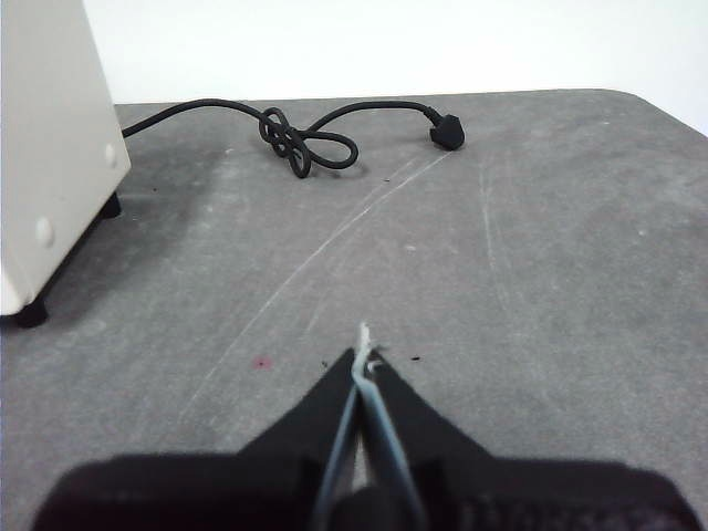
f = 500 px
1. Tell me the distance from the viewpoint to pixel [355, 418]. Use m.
Roughly 0.110 meters from the viewpoint.
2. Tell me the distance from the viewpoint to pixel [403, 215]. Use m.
Roughly 0.428 meters from the viewpoint.
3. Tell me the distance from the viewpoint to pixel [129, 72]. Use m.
Roughly 0.681 meters from the viewpoint.
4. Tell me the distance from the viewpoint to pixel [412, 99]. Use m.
Roughly 0.699 meters from the viewpoint.
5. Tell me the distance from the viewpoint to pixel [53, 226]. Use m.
Roughly 0.311 meters from the viewpoint.
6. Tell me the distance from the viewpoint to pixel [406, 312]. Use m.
Roughly 0.322 meters from the viewpoint.
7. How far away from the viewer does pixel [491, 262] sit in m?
0.365 meters from the camera.
